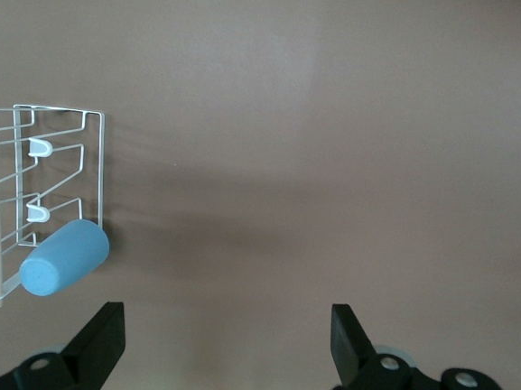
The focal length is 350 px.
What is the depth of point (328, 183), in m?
0.582
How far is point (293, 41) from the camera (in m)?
0.532
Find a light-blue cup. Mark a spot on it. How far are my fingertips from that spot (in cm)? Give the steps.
Where the fingertips would meet: at (230, 309), depth ≈ 16.4 cm
Light-blue cup: at (78, 247), depth ≈ 47.8 cm
Forward = object depth - fingertip depth = 47.8 - 16.4 = 31.4 cm
Right of the fingertips ≈ -22.9 cm
Down from the fingertips ≈ 3.5 cm
Total distance = √(forward² + right² + down²) = √(31.4² + (-22.9)² + 3.5²) = 39.0 cm
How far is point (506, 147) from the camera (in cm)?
58.3
